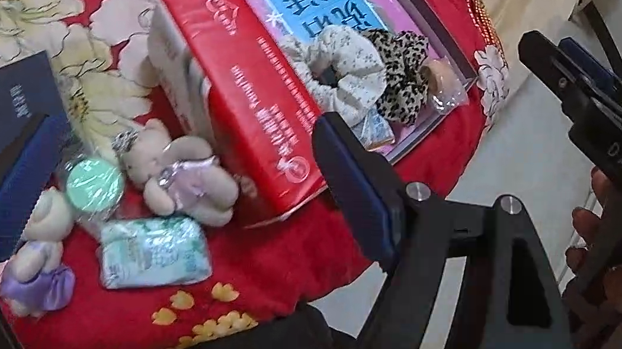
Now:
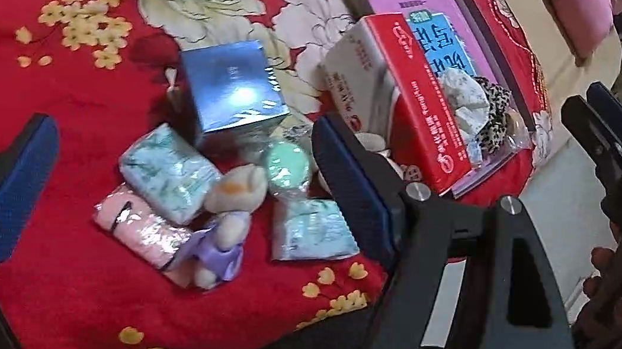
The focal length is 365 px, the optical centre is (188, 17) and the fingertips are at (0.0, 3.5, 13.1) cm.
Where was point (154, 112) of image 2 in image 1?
out of view
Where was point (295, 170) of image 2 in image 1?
[99, 190]
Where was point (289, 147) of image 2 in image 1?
[89, 165]
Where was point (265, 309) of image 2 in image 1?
[110, 338]
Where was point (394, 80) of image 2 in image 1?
[203, 70]
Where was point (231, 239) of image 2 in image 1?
[21, 271]
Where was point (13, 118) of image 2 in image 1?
out of view
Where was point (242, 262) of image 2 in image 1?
[72, 291]
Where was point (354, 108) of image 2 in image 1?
[179, 105]
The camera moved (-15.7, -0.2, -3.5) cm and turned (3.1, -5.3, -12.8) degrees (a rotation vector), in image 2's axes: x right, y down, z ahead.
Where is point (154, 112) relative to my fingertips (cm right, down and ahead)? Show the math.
Match in image 1: out of view, so can't triangulate
Estimated depth ≈ 33.0 cm
Right of the camera ≈ -3.2 cm
Down from the camera ≈ 8.8 cm
Offset = (right, down, depth) − fingertips = (-3.2, 8.8, 33.0) − (0.0, 3.5, 13.1) = (-3.2, 5.3, 19.9) cm
Would closing now pinch that exact spot? no
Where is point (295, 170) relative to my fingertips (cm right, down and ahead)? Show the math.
Match in image 1: (99, 190)
Lens distortion: too large to triangulate
Estimated depth ≈ 26.9 cm
Right of the camera ≈ 8.7 cm
Down from the camera ≈ 12.4 cm
Offset = (right, down, depth) − fingertips = (8.7, 12.4, 26.9) − (0.0, 3.5, 13.1) = (8.7, 8.9, 13.8) cm
Would closing now pinch that exact spot? no
